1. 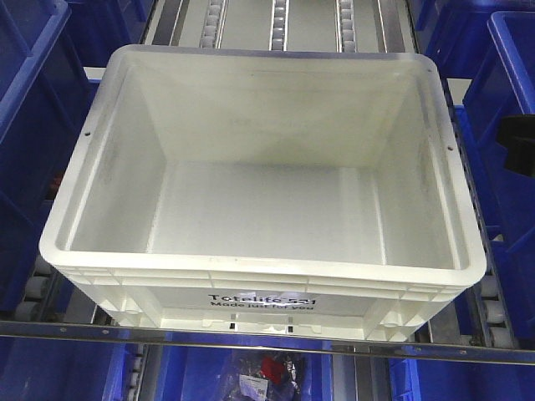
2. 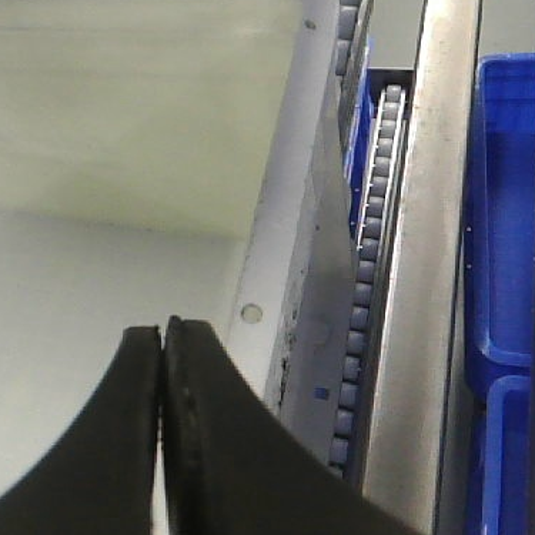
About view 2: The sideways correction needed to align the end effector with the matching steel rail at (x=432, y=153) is 17.1 centimetres right.
